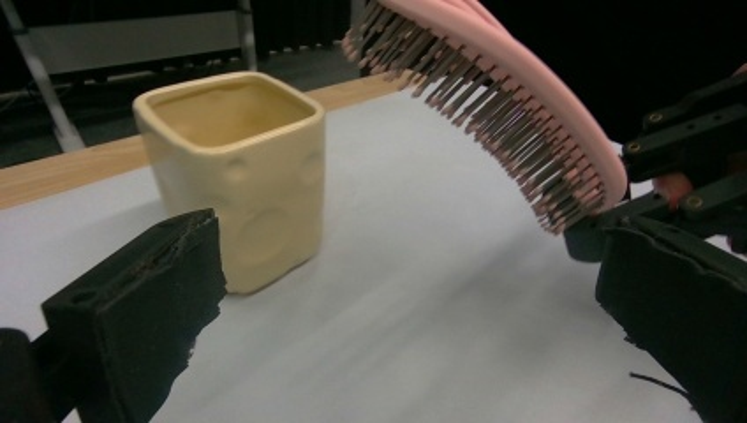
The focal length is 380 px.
[request] What distance separates the cup located at 231,127 from the pink hairbrush located at 561,147? No need to be exact. Tell me briefly.
[reply] approx 206 mm
[request] To grasp the cup located at 231,127, what opening width is needed? No need to be exact. Tell me briefly.
[reply] It measures about 101 mm.
[request] What is the depth value of the cup located at 231,127? No need to be exact. Tell me briefly.
[reply] 256 mm, roughly.
[request] What's the z-distance of the pink hairbrush located at 561,147 from the camera? No need to be exact. Tell me briefly.
[reply] Roughly 132 mm.
